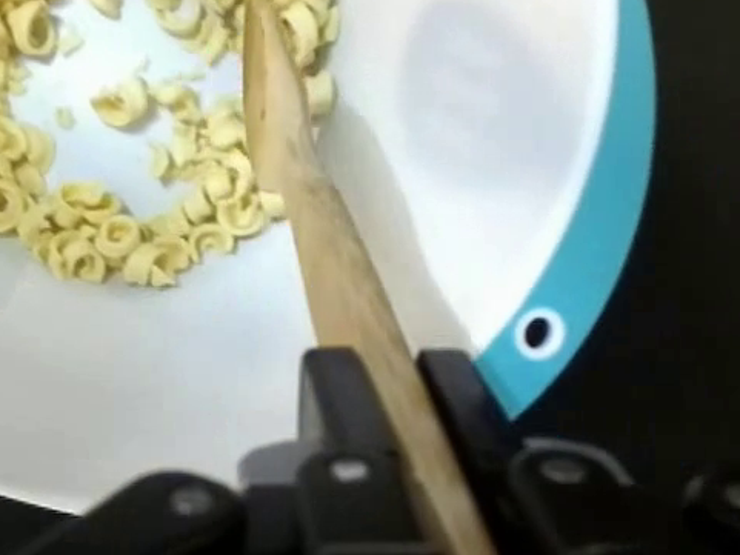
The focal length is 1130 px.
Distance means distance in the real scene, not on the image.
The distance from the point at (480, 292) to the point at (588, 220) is 0.037 meters.
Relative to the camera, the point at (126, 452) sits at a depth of 0.345 meters.
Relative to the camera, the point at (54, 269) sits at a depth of 0.438 meters.
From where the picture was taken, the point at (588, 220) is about 0.338 meters away.
